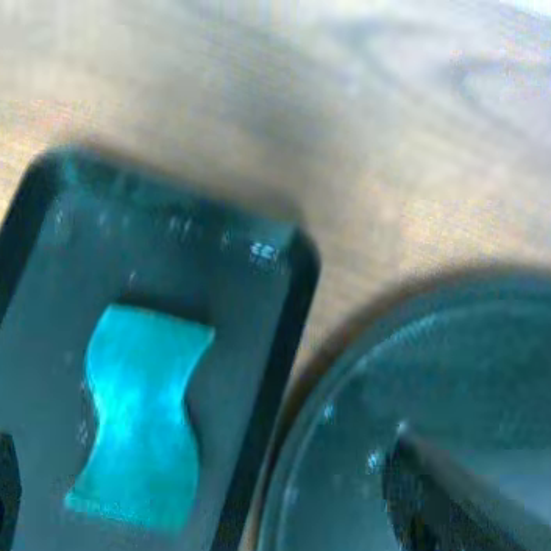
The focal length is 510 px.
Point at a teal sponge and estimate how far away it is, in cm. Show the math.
Location: (145, 409)
Opposite edges: (128, 522), (155, 311)
Span in pixels = √((155 − 128)² + (522 − 311)²) = 213 px
Real span ≈ 11.7 cm
Depth = focal length × real span / span in pixels = 510 × 11.7 / 213 = 28.0 cm
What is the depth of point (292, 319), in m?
0.326
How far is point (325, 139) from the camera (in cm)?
36.7
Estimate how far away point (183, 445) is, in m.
0.288
